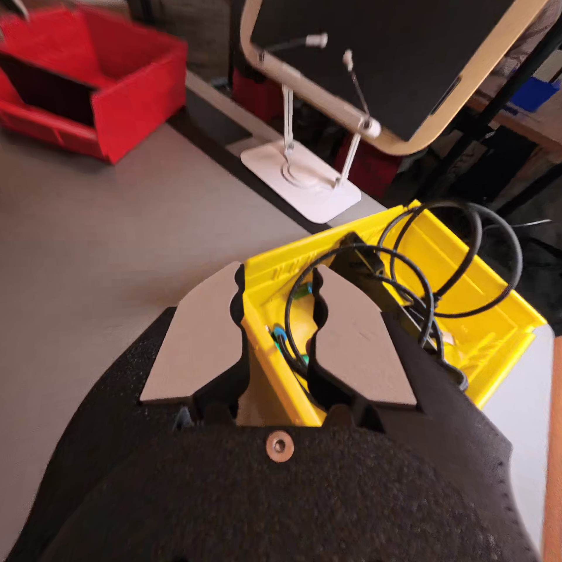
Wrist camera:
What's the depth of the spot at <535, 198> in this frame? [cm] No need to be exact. The depth is 238 cm.
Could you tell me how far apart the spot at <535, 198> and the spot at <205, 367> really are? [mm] It comes to 3577 mm.
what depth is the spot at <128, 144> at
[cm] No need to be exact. Roughly 40 cm.
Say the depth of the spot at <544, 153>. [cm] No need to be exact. Depth: 166 cm.
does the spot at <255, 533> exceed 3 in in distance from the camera Nope
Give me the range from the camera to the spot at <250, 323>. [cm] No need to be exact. About 24 cm from the camera.
